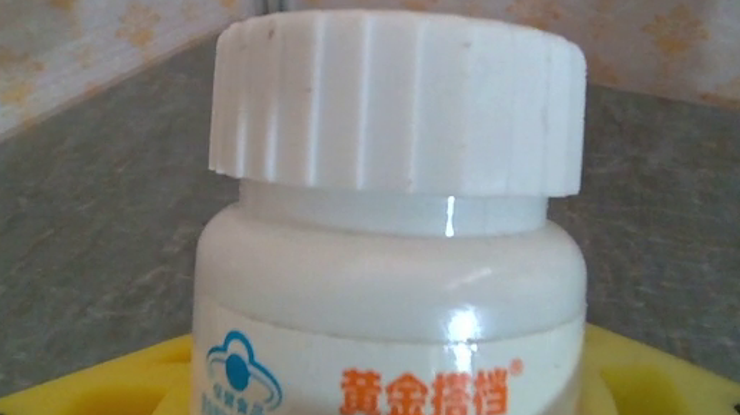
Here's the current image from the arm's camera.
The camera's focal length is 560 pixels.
> Teleop here, how wide is the ribbed cap at 400,112 so I can set the jaws? (in inches) Reply in plain English.
The width of the ribbed cap at 400,112 is 0.7 inches.
> longest dimension the ribbed cap at 400,112
(in inches) Reply in plain English.
Tip to tip, the ribbed cap at 400,112 measures about 1.6 inches.
> Let me know the depth of the white bottle at 392,291. (in inches) Reply in plain English.
The camera sees the white bottle at 392,291 at a depth of 2.0 inches.
> Measure the white bottle at 392,291 to the ribbed cap at 400,112, straight line. (in inches) Reply in plain English.
The white bottle at 392,291 and the ribbed cap at 400,112 are 0.6 inches apart.
